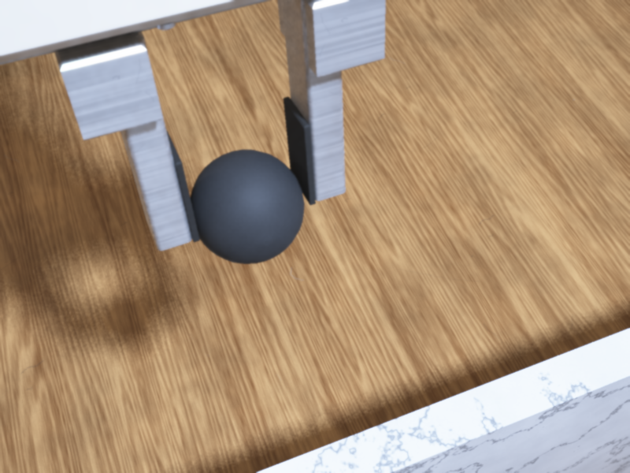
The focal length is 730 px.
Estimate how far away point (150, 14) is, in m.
0.175
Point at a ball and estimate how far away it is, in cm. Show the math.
Pixel: (247, 206)
Opposite edges: (236, 151), (261, 261)
Span in pixels = sqrt((261 - 236)^2 + (261 - 151)^2) = 113 px
Actual span ≈ 3.8 cm
Depth = focal length * actual span / span in pixels = 730 * 3.8 / 113 = 24.5 cm
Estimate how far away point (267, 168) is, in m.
0.241
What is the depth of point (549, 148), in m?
0.651
